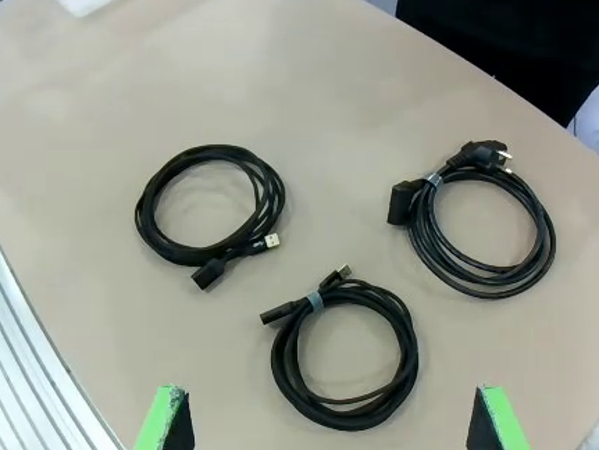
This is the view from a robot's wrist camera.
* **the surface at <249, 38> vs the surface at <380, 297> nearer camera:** surface at <380, 297>
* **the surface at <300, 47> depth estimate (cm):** 65.1
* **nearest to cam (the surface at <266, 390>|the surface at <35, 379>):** surface at <266, 390>
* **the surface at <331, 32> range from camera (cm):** 66.3
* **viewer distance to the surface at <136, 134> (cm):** 59.8
